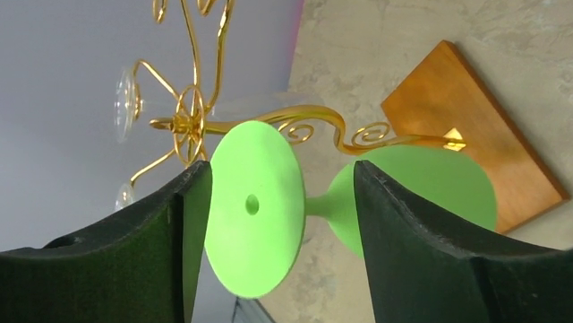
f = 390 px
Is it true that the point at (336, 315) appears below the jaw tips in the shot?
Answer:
yes
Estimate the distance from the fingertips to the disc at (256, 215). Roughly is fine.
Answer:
approx 0.03 m
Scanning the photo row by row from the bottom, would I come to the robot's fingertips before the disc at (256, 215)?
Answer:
no
